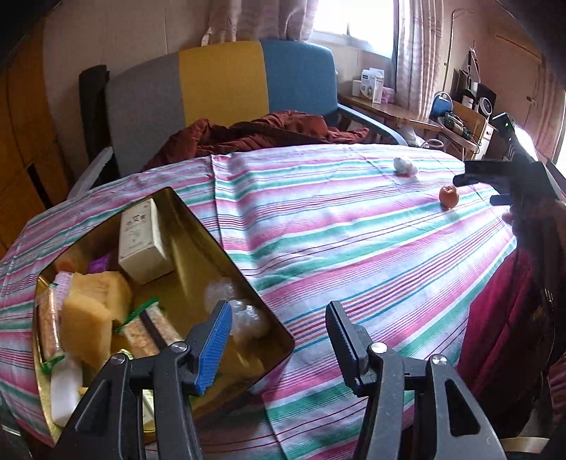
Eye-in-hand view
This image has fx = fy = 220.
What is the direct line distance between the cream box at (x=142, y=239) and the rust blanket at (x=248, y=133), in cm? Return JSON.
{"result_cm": 47.3}
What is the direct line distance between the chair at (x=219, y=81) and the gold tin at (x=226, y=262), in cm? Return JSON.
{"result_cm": 91.5}
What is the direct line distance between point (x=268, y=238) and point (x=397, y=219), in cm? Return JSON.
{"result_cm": 21.5}
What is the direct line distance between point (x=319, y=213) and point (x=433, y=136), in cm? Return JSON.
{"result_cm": 135.3}
